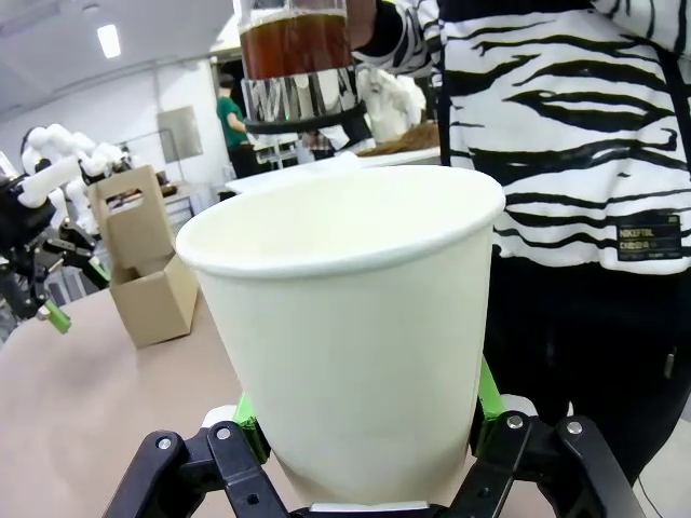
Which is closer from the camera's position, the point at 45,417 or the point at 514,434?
the point at 514,434

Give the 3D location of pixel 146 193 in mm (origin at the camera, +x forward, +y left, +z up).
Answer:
(501, 282, 104)

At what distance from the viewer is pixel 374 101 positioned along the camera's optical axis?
3304 mm

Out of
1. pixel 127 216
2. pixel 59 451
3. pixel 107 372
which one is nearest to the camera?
pixel 59 451

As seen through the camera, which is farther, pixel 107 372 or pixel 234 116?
pixel 234 116

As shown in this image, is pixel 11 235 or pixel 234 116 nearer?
pixel 11 235

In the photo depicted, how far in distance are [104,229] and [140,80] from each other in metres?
6.380

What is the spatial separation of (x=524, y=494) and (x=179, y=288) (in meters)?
0.469

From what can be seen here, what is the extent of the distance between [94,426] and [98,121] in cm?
653.8

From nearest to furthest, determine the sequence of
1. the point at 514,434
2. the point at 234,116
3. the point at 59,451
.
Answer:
the point at 514,434
the point at 59,451
the point at 234,116

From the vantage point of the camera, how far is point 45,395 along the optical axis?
0.389 m

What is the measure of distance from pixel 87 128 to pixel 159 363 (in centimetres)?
647.4

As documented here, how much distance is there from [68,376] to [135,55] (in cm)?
570.8

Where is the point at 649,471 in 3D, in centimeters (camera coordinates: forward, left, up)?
(90.1, -102.3, -68.7)

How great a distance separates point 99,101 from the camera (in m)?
5.029

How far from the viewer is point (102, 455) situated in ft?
0.949

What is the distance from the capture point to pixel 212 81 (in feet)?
19.127

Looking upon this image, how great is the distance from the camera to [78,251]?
41.1cm

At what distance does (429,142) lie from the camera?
2041 millimetres

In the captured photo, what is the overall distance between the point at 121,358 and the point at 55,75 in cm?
545.8

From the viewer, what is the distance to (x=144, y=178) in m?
0.495

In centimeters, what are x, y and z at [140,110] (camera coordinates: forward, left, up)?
(539.3, 330.7, 253.1)

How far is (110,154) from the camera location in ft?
6.153
